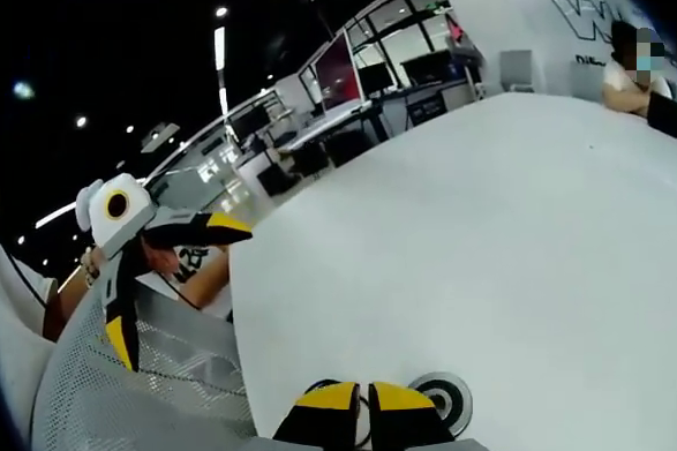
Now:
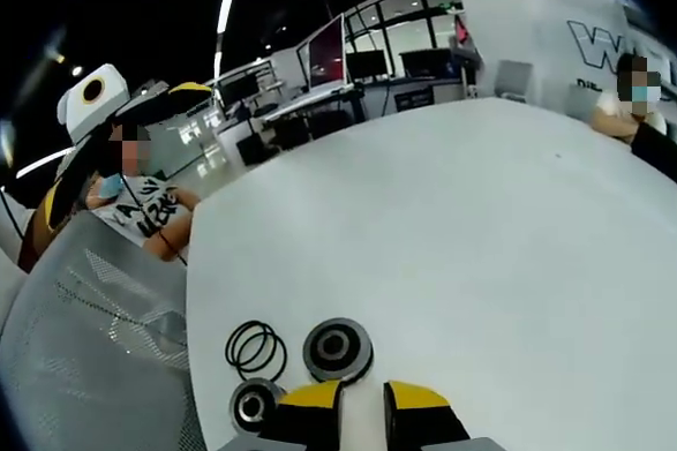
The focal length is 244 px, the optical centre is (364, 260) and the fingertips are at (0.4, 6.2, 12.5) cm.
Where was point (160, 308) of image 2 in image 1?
[199, 355]
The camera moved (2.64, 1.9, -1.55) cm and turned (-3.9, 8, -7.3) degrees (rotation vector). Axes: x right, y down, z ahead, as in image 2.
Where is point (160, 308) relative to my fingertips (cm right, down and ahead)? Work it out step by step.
Same point in image 1: (199, 355)
Lens distortion: too large to triangulate
Estimated depth ≈ 20.9 cm
Right of the camera ≈ -24.0 cm
Down from the camera ≈ 5.6 cm
Offset = (right, down, depth) - fingertips = (-24.0, 5.6, 20.9) - (0.4, 6.2, 12.5) = (-24.4, -0.6, 8.4) cm
Is that point where the fingertips would close? no
